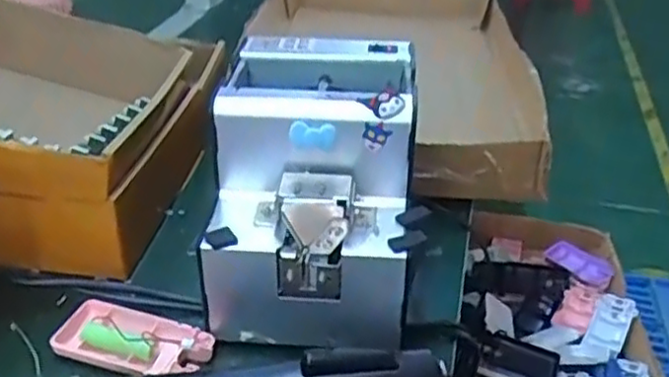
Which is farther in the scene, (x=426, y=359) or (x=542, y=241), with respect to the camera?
(x=542, y=241)

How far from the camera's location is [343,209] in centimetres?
41.3

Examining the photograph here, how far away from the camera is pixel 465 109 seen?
2.915ft

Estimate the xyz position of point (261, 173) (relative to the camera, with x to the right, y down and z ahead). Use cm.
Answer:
(-4.6, -1.0, 44.3)

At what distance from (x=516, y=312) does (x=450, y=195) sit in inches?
16.54

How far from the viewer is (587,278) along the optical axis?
100.1 centimetres

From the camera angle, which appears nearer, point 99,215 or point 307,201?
point 307,201

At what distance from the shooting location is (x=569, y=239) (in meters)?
1.072

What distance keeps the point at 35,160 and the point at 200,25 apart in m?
0.552

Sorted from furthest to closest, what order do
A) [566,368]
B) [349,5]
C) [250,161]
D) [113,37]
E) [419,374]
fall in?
[349,5], [566,368], [113,37], [250,161], [419,374]

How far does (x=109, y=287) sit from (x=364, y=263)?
0.606 feet

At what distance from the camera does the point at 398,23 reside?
1.024m

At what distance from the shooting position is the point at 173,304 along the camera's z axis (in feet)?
1.555

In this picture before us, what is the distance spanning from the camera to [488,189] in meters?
0.596

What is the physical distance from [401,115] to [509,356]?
1.632ft

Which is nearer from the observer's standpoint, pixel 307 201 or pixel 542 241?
pixel 307 201

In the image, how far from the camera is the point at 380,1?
106.0 cm

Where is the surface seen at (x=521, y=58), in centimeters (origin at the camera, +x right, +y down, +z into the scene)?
(20.5, -14.3, 77.1)

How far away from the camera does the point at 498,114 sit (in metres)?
0.813

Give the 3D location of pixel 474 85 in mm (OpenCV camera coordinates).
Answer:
(169, -125, 851)

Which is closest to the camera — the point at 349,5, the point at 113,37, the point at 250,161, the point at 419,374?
the point at 419,374

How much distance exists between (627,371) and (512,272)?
0.203m

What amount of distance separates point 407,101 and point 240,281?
148 mm
